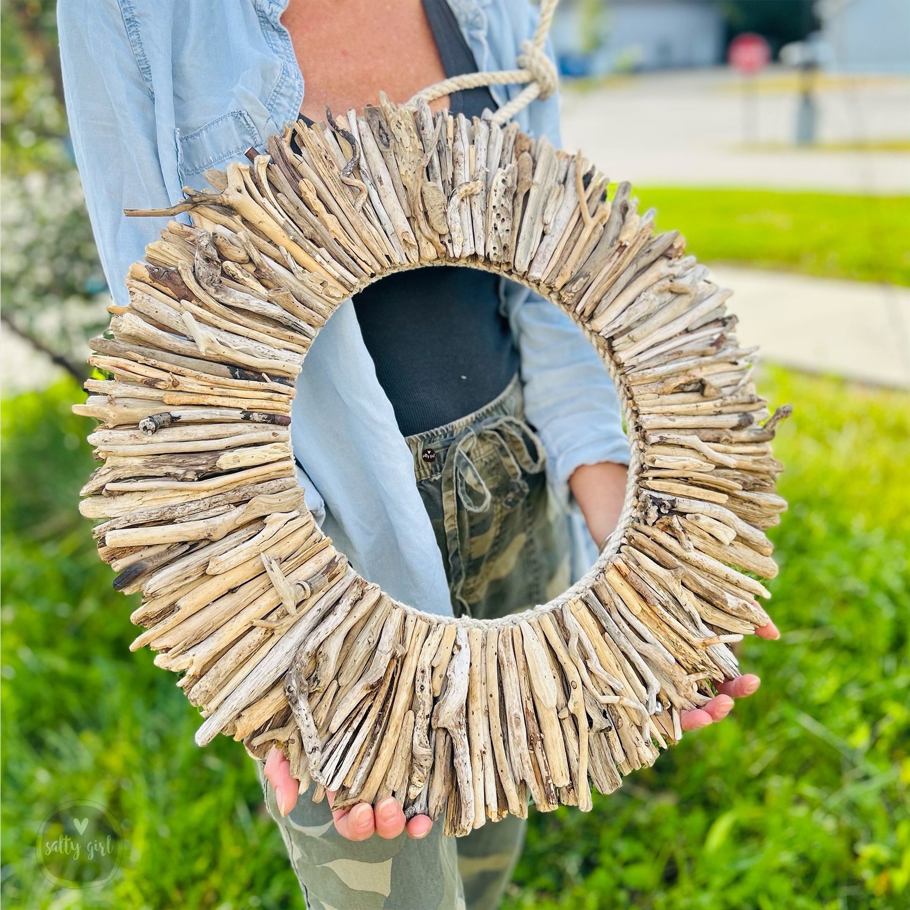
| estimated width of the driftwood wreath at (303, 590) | 46.4 centimetres |
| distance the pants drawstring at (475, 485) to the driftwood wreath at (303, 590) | 17.9 centimetres |
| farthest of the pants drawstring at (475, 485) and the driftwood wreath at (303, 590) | The pants drawstring |
